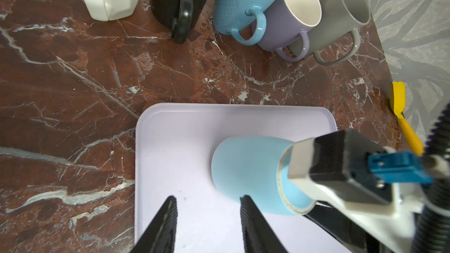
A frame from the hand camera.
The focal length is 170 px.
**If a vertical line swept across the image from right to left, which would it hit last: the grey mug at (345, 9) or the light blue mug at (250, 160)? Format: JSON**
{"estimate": "the light blue mug"}

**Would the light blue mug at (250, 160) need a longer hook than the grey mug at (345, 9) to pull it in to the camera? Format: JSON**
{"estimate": "no"}

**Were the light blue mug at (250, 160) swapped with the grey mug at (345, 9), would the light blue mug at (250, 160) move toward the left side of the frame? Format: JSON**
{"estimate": "no"}

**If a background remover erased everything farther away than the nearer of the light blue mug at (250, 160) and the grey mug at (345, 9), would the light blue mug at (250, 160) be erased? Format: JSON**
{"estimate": "no"}

